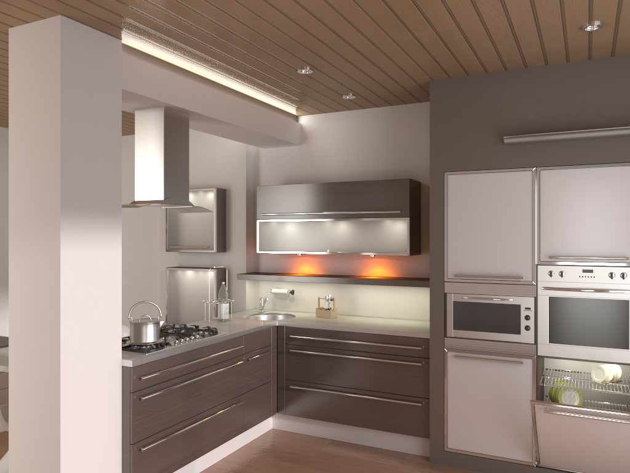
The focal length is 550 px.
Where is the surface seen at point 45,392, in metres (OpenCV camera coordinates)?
(-1.37, 0.79, 2.77)

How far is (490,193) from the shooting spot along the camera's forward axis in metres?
3.68

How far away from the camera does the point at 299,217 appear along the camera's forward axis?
4651mm

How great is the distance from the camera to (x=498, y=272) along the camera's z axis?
3.66 m

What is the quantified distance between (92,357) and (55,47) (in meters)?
1.60

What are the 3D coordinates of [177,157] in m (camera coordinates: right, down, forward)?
(-0.91, -0.52, 3.60)

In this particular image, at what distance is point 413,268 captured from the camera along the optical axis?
4529mm

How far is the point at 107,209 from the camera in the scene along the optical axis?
298cm

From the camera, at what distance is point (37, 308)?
9.16 ft

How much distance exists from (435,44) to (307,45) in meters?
0.74

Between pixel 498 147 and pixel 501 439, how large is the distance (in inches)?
76.8

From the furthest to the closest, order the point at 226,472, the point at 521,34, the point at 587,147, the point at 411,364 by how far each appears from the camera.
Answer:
the point at 411,364 → the point at 226,472 → the point at 587,147 → the point at 521,34

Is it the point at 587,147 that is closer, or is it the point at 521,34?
the point at 521,34

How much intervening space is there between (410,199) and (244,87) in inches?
59.4

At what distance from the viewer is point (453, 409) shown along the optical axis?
3793 mm

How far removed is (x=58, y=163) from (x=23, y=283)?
66 cm

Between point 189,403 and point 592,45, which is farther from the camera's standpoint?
point 189,403

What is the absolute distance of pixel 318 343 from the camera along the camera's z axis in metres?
4.29

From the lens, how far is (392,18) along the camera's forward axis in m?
2.76

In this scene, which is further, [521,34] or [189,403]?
[189,403]

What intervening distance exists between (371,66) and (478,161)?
97 centimetres

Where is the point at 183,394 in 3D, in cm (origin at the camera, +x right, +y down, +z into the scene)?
(-83, 99, 343)

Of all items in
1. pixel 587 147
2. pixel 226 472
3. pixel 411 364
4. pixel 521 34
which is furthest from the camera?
pixel 411 364
